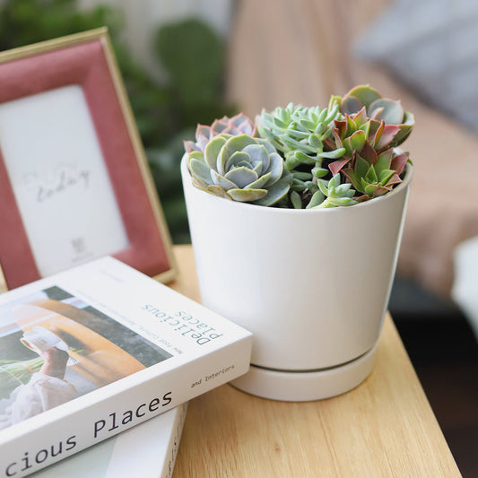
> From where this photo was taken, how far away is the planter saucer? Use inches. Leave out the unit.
27.9
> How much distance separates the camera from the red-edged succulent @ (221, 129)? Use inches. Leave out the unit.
28.3
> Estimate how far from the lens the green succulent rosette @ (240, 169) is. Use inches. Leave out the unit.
25.3
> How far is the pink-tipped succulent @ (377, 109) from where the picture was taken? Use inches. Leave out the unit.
27.1
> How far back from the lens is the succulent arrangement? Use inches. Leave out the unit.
26.6
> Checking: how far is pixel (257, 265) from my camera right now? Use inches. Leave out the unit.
25.9
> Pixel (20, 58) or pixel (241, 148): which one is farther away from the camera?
pixel (20, 58)
